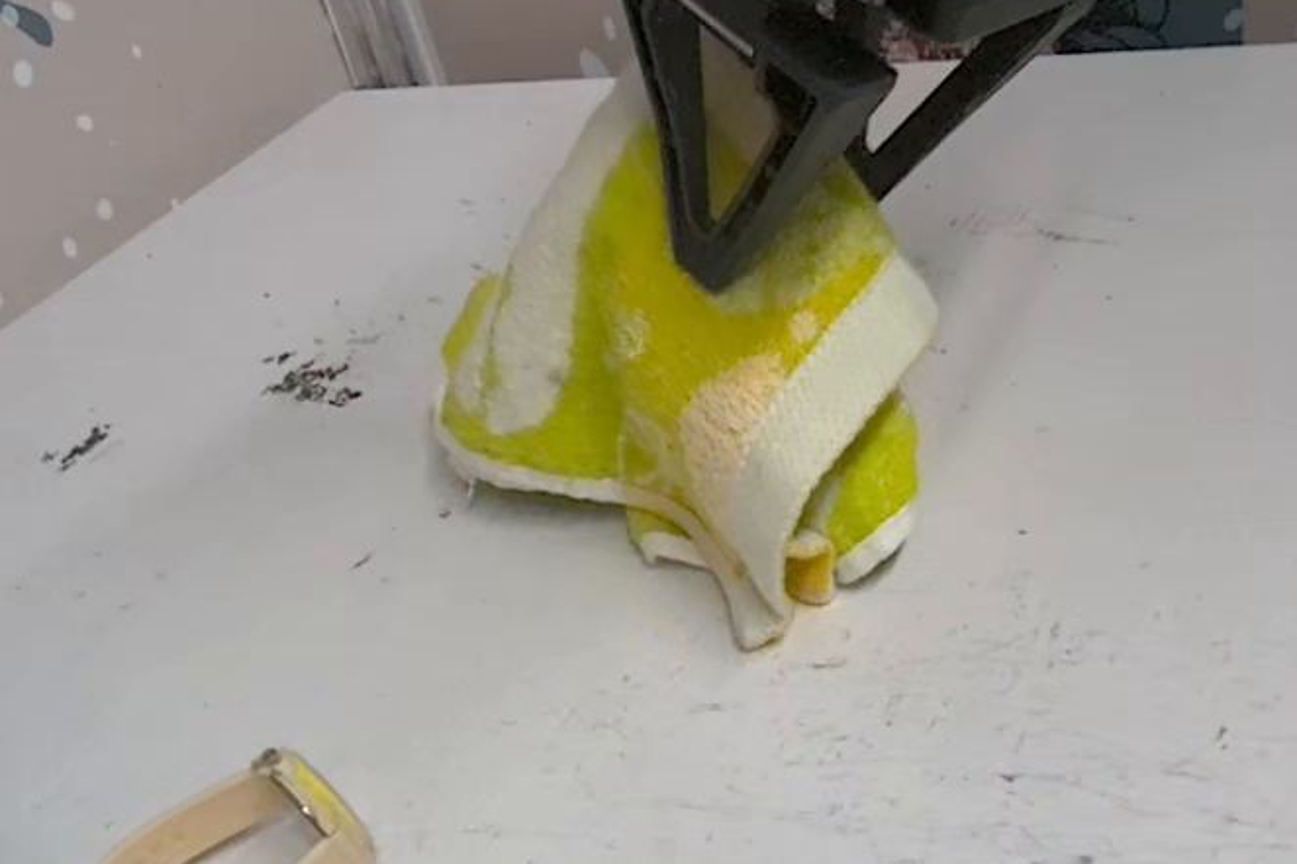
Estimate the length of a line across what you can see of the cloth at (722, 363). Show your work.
Physical size: about 12.4 cm
Edges: (520, 238), (915, 482)
Size in the image = sqrt((915 - 520)^2 + (482 - 238)^2) = 464 px
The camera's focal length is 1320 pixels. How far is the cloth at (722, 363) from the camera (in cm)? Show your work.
Depth = focal length * physical size / size in the image = 1320 * 12.4 / 464 = 35.3 cm
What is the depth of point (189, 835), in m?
0.320
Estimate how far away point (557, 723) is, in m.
0.337
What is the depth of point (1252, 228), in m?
0.447
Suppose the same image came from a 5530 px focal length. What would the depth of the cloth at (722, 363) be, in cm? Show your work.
Depth = focal length * physical size / size in the image = 5530 * 12.4 / 464 = 147.8 cm
